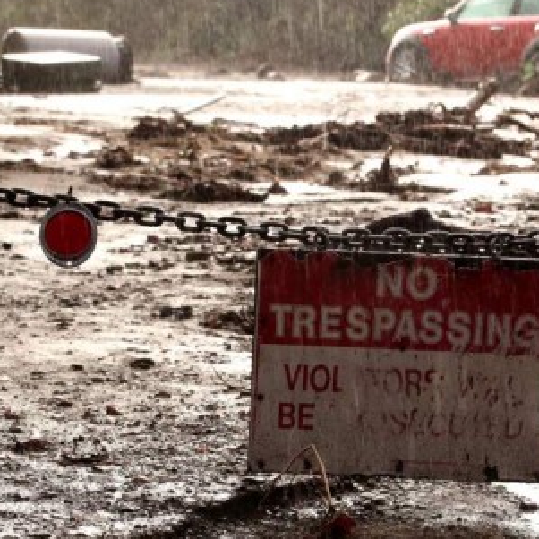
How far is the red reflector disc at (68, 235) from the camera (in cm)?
473.4
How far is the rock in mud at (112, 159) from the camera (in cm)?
1445.3
